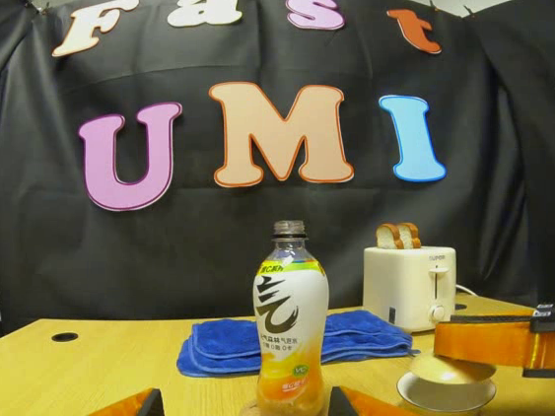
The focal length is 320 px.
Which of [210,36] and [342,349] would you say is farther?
[210,36]

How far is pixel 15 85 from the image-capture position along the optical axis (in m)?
0.604

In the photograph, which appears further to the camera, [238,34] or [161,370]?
[238,34]

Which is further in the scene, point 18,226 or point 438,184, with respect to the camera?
point 438,184

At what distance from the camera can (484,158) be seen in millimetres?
828

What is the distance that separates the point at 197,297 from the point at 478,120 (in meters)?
1.041

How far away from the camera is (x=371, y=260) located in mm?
614

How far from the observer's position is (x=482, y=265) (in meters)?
0.779

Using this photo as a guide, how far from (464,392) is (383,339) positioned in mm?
242

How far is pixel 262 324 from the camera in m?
0.226

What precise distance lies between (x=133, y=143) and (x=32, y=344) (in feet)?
1.859

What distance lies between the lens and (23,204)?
579 mm

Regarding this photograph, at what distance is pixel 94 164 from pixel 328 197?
23.28 inches

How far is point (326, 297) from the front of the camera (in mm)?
235

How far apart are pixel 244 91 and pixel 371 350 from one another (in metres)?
0.715

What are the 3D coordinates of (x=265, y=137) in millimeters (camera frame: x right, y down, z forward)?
(-26, -197, 758)

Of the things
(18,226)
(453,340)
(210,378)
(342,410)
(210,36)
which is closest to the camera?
(342,410)

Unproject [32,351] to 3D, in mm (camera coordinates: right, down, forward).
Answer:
(-403, 252, 350)

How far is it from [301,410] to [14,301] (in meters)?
0.733

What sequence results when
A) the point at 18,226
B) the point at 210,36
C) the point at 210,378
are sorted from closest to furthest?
1. the point at 210,378
2. the point at 18,226
3. the point at 210,36

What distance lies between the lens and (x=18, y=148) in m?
0.593

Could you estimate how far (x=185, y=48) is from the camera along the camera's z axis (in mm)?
773

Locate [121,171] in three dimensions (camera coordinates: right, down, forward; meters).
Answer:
(-0.374, -0.114, 0.701)
